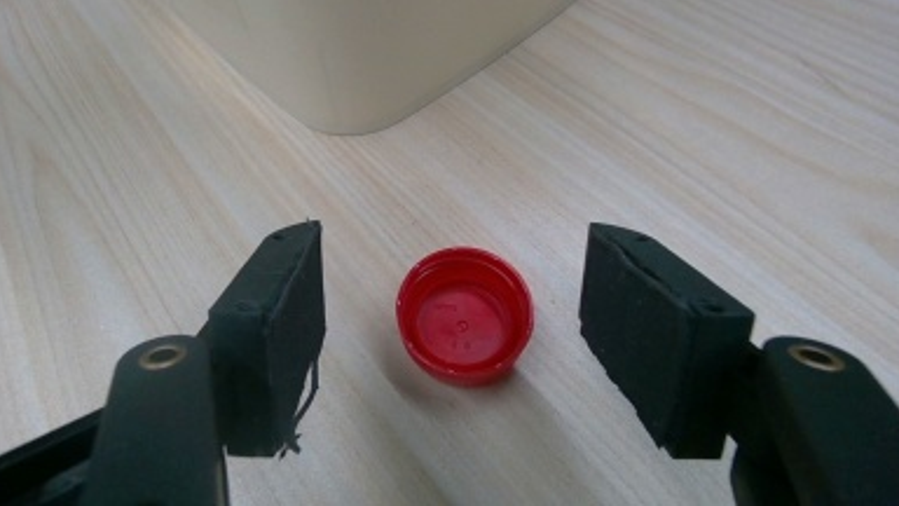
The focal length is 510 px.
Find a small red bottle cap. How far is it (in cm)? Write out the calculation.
Position in the image: (462, 301)
Endpoints: (402, 284), (526, 346)
Size in pixels = sqrt((526 - 402)**2 + (346 - 284)**2) = 139 px
Real size ~ 3.3 cm
Depth = focal length * real size / size in pixels = 510 * 3.3 / 139 = 12.1 cm
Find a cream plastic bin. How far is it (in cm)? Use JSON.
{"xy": [357, 26], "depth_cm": 13.5}
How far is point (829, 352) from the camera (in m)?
0.065
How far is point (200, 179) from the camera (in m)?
0.163
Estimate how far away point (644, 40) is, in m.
0.191
